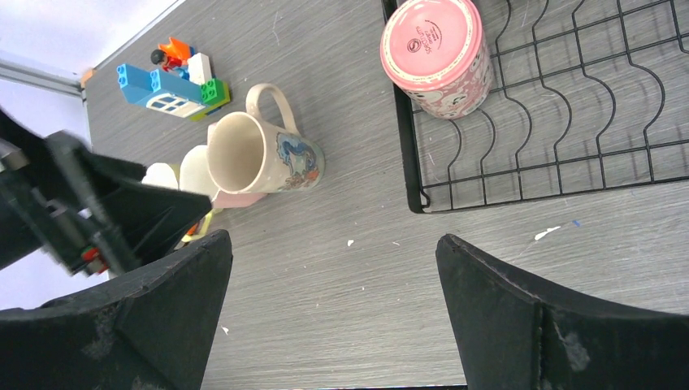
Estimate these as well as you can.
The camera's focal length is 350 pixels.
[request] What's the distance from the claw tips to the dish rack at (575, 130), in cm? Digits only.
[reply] 33.4
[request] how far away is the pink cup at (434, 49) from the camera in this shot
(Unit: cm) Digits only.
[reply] 29.1
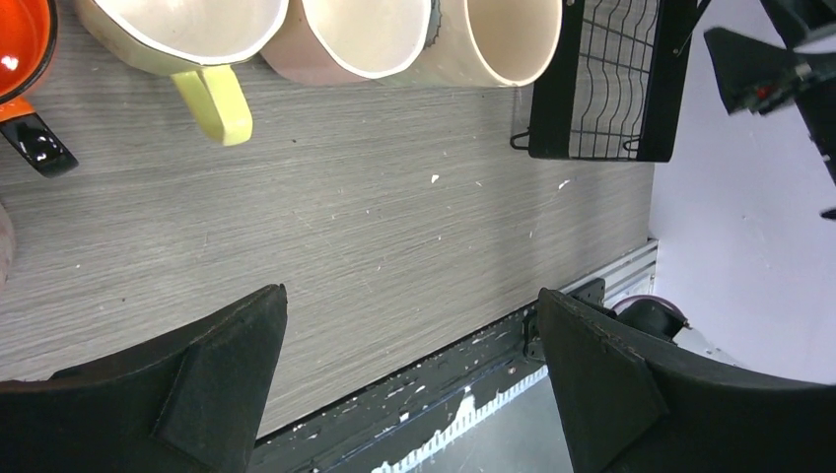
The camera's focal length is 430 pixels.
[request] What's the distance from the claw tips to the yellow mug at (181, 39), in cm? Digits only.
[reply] 14.4
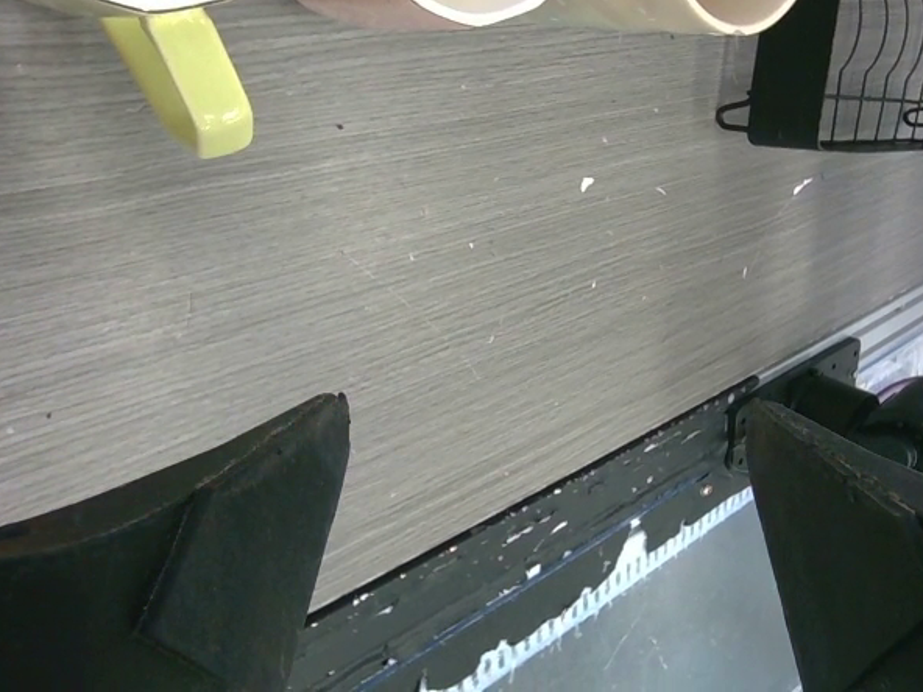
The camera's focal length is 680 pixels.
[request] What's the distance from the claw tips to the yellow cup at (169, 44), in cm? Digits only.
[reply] 12.5
